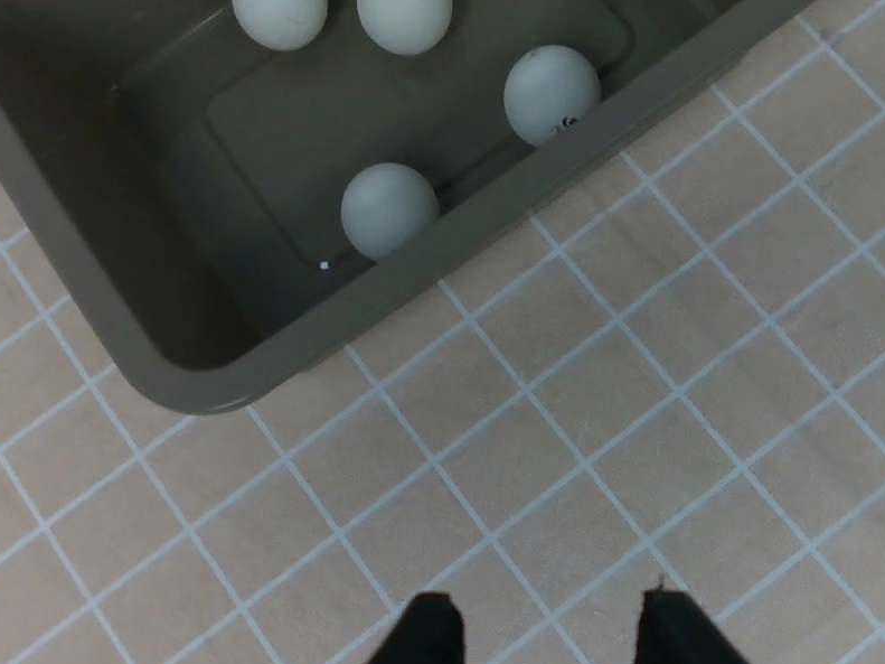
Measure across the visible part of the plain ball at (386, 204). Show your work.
Real size ≈ 3.9 cm
Edges: (346, 234), (423, 177)
Apparent size = √((423 - 346)² + (234 - 177)²) = 96 px
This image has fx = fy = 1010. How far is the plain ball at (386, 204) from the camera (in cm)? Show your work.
Distance = focal length · real size / apparent size = 1010 · 3.9 / 96 = 41.0 cm
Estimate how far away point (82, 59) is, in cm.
43.9
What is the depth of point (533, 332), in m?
0.42
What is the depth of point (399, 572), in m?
0.40
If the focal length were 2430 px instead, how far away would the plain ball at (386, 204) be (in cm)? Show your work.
Distance = focal length · real size / apparent size = 2430 · 3.9 / 96 = 98.7 cm
